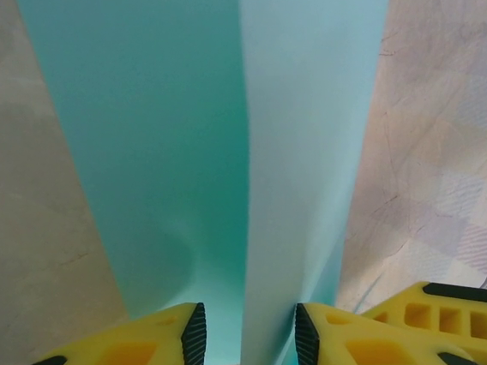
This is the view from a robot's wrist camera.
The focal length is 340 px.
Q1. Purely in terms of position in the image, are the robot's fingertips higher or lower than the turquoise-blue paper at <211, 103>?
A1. Lower.

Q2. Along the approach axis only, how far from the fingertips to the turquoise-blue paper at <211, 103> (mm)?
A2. About 15 mm.

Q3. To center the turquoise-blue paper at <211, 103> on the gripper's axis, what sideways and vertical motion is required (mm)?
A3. Left 9 mm / up 56 mm.

